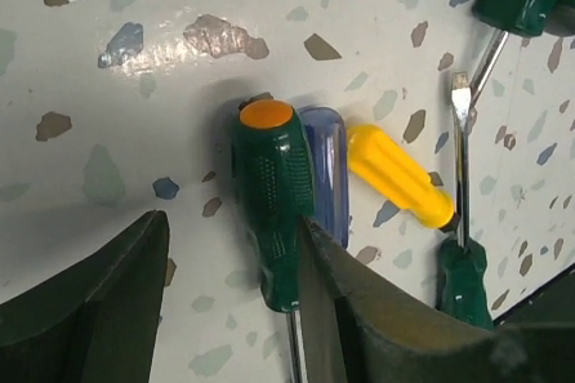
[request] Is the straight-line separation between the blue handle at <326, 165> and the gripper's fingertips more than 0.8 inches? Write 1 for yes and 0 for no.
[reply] 1
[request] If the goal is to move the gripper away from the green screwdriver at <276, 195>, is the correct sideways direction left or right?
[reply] Left
